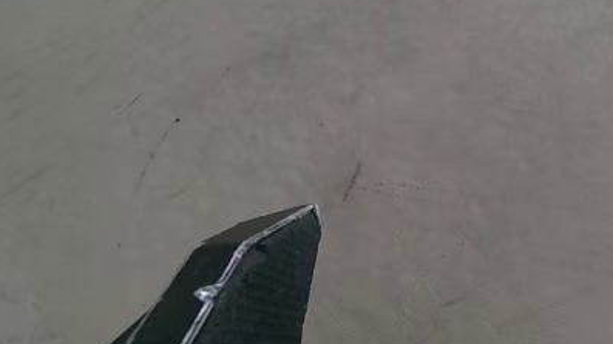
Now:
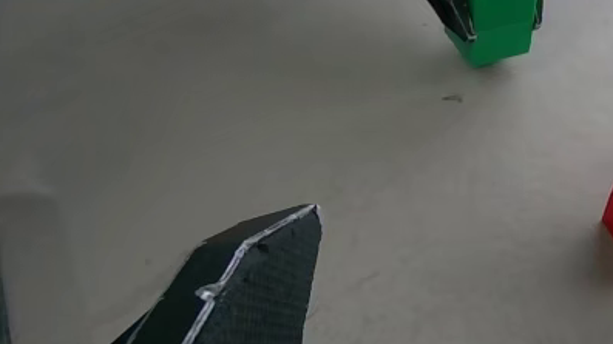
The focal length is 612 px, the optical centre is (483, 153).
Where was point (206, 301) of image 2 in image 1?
on the gripper
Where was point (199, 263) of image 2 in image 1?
on the gripper
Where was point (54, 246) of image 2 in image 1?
out of view
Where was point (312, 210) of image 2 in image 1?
on the gripper
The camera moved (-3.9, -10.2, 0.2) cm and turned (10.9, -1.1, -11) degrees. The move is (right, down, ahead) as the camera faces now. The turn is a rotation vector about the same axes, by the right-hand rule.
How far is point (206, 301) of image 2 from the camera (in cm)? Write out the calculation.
Match in image 1: it moves with the camera, so can't triangulate
Depth ≈ 6.6 cm
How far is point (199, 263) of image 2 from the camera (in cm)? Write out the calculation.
Match in image 1: it moves with the camera, so can't triangulate
Depth ≈ 7.4 cm
